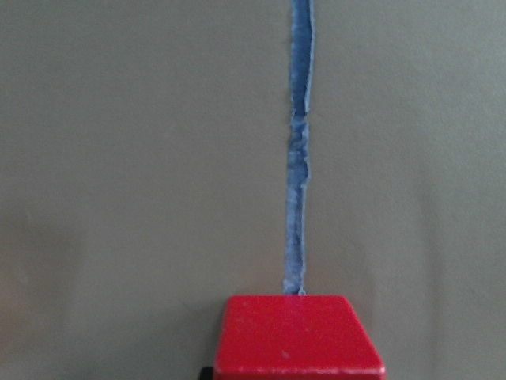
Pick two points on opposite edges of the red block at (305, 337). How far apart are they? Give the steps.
True size ≈ 4.3 cm
Edge pixels: (221, 337), (368, 337)
Size in the image = 368 - 221 = 147 px
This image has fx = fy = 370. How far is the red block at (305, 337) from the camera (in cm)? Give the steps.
Distance from the camera = focal length · true size / size in the image = 370 · 4.3 / 147 = 10.8 cm
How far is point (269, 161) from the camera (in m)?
0.148
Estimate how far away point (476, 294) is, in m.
0.155
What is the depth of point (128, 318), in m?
0.156
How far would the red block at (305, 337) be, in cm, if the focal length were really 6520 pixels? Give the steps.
Distance from the camera = focal length · true size / size in the image = 6520 · 4.3 / 147 = 190.7 cm
